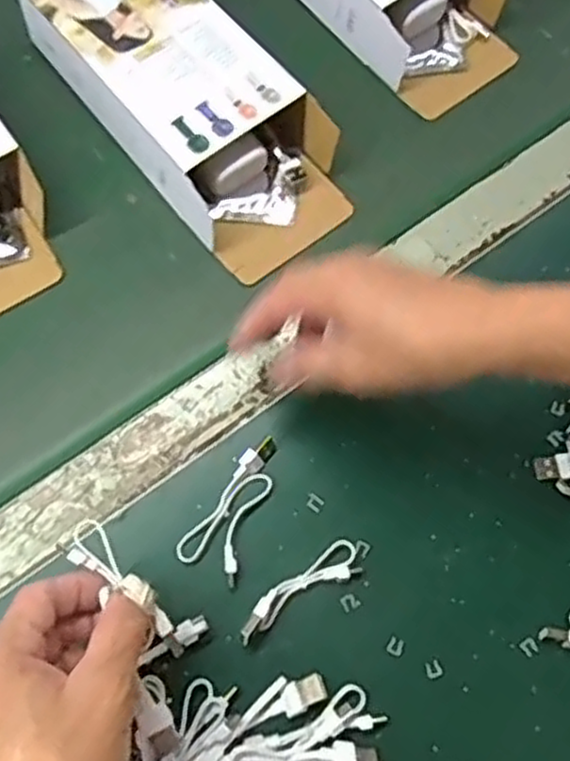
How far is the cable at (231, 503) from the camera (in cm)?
41.1
